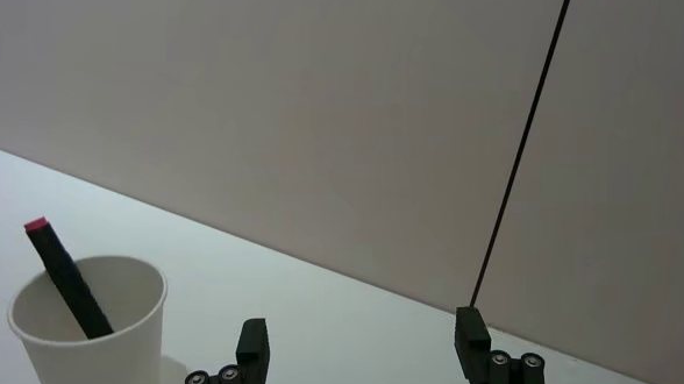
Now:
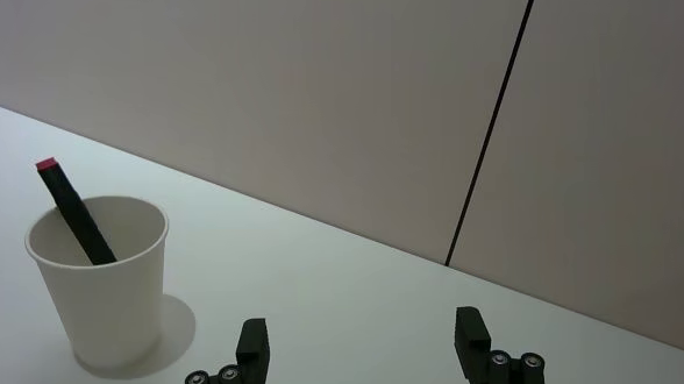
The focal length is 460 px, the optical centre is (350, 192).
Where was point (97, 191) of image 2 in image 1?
[97, 241]
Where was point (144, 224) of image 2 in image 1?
[142, 286]
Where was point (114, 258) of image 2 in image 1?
[109, 327]
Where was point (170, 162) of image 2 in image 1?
[174, 208]
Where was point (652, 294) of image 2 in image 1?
out of view
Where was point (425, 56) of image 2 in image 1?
[441, 100]
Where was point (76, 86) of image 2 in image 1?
[79, 131]
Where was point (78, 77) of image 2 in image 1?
[81, 122]
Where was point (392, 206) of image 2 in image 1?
[408, 255]
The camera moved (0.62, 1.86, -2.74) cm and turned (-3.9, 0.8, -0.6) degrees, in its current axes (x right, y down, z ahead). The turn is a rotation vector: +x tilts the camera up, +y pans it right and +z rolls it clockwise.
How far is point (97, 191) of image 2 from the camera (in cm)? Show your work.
Match in image 1: (97, 241)
Lens distortion: small
Corrected for the turn = (97, 241) rotated by (3.9, -0.8, 0.6) degrees = (89, 207)
Disparity in y = 207 - 191 = 16 px
Pixels from centre = 207 - 192 = 15 px
Depth = (focal length · move down - pixels from centre · move ahead) / disparity = (460 · 1.86 - 15 · (-2.74)) / 16 = (855.6 - (-41.1)) / 16 = 896.7 / 16 = 56.0 cm
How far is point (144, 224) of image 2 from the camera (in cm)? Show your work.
Match in image 1: (142, 286)
Lens distortion: small
Corrected for the turn = (142, 286) rotated by (3.9, -0.8, 0.6) degrees = (136, 252)
Disparity in y = 252 - 224 = 28 px
Pixels from centre = 252 - 192 = 60 px
Depth = (focal length · move down - pixels from centre · move ahead) / disparity = (460 · 1.86 - 60 · (-2.74)) / 28 = (855.6 - (-164.4)) / 28 = 1020 / 28 = 36.4 cm
